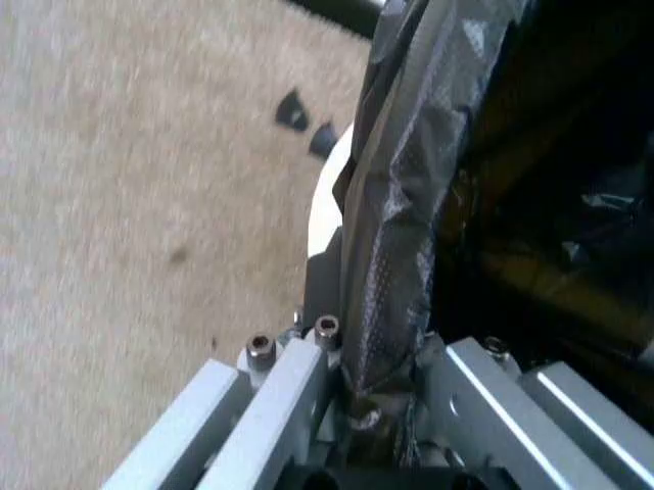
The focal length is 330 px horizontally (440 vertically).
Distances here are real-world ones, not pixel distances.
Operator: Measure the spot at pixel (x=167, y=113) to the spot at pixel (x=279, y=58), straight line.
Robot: Around 0.164 metres.
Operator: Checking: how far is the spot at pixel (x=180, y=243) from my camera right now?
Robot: Around 0.369 metres.
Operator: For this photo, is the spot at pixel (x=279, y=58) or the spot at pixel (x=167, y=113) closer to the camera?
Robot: The spot at pixel (x=167, y=113).
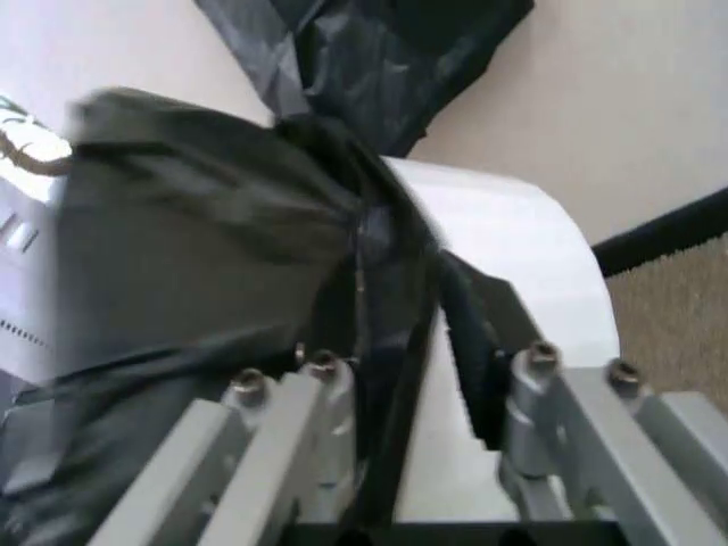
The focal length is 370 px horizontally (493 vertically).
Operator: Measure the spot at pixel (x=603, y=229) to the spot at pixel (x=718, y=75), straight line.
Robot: Around 0.179 metres.
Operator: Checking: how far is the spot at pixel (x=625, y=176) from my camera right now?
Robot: Around 0.457 metres.
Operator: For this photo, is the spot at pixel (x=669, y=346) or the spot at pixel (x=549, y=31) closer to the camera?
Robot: The spot at pixel (x=549, y=31).
